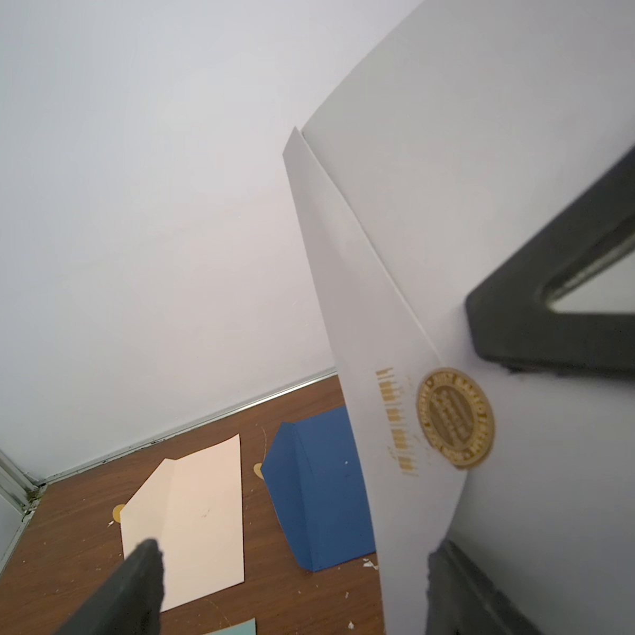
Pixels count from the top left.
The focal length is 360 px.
Straight-line range from the fingertips to the blue envelope @ (x=311, y=470): 14.7 in.
Straight-line range from the fingertips to the gold seal: 2.1 in.
